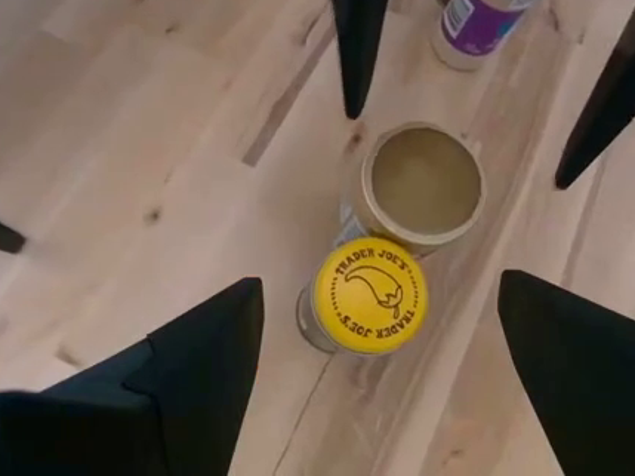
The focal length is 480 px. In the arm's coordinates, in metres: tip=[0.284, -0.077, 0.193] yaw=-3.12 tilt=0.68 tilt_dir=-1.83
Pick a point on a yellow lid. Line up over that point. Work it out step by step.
Yellow lid: pixel (370, 292)
Going straight down, the gripper lands at: (282, 338)
Gap right in the picture ~ 0.023 m
Gap up in the picture ~ 0.014 m
Picture right, in the arm's axes = (cos(yaw), sin(yaw)) = (cos(-3.12), sin(-3.12)) = (-1.000, -0.022)
Picture up, in the arm's axes = (-sin(yaw), cos(yaw)) = (0.022, -1.000)
Move = gap right * picture right + gap up * picture up = 0.023 * (-1.000, -0.022) + 0.014 * (0.022, -1.000) = (-0.023, -0.015) m
Target = tip + move = (0.284, -0.077) + (-0.023, -0.015) = (0.261, -0.092) m
Distance to move = sqrt((-0.023)**2 + (-0.015)**2) = 0.027 m
Already lined up (within 0.02 m)? 0.027 >= 0.02, so no
